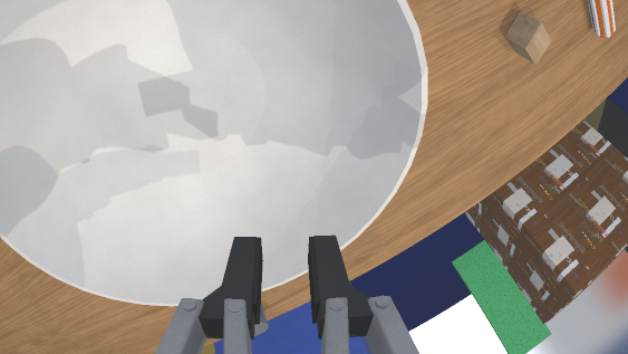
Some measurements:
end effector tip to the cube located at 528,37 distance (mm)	200
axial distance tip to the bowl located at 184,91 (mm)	52
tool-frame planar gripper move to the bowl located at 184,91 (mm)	47 left, 49 up
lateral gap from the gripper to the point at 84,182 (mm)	103 left
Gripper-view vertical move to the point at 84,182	up
